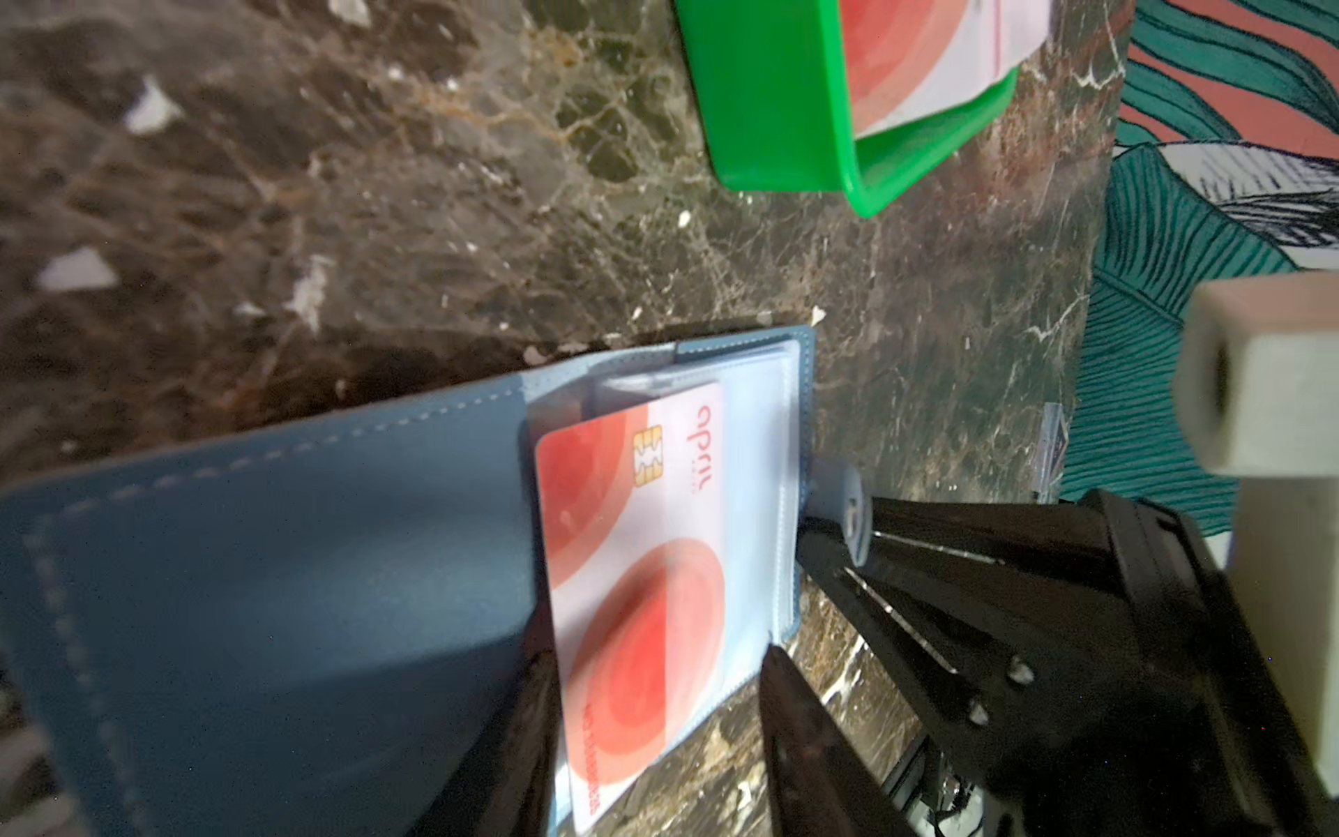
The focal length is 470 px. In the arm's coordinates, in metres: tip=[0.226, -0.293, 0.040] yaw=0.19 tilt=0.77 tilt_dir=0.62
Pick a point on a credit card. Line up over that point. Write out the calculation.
Credit card: at (637, 565)
Spot straight below the gripper: (641, 659)
Gap right in the picture ≈ 0.000 m
Gap up in the picture ≈ 0.020 m
Picture right, in the arm's axes = (cos(yaw), sin(yaw)) = (cos(0.19), sin(0.19)) = (0.982, 0.189)
Picture up, in the arm's axes = (-sin(yaw), cos(yaw)) = (-0.189, 0.982)
Move = gap right × picture right + gap up × picture up = 0.000 × (0.982, 0.189) + 0.020 × (-0.189, 0.982) = (-0.004, 0.020) m
Goal = tip + move = (0.226, -0.293) + (-0.004, 0.020) = (0.222, -0.273) m
Distance to move = √((-0.004)² + 0.020²) = 0.02040 m
Lined up already (within 0.02 m)? 0.02040 ≥ 0.02, so no
